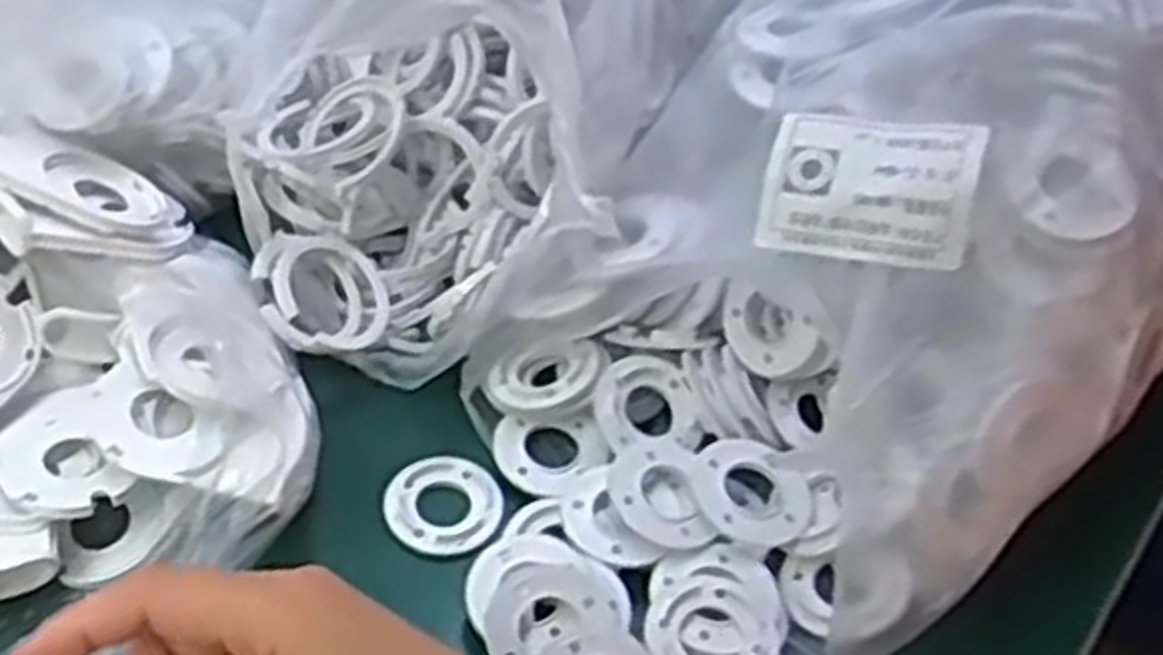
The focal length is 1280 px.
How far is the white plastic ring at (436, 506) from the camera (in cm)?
49.3
